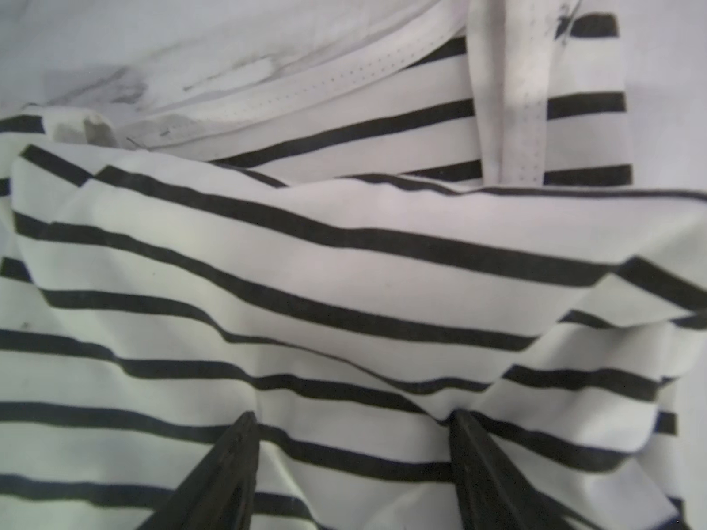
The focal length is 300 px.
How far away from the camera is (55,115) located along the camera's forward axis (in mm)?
99

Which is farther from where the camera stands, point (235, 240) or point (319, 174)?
point (319, 174)

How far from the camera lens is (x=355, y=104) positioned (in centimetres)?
9.9

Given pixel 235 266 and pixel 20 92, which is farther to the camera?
pixel 20 92

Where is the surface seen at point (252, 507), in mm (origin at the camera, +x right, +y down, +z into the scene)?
(-31, 69, 93)

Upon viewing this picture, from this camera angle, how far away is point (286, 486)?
94mm

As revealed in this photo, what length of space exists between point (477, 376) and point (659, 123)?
0.087 meters

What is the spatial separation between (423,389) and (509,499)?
2.7 centimetres

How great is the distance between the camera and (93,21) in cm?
11.8

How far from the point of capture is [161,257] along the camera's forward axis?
8.5 centimetres

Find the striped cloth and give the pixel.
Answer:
[353, 276]

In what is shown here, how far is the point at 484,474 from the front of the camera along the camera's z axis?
0.071 metres

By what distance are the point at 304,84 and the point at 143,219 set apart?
64 mm

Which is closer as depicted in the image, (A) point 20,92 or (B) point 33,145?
(B) point 33,145

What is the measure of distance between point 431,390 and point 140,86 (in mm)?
144

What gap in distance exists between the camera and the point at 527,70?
3.28 inches

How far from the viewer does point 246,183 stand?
0.081 metres

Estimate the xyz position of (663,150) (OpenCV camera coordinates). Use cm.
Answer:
(9.0, -3.1, 8.4)
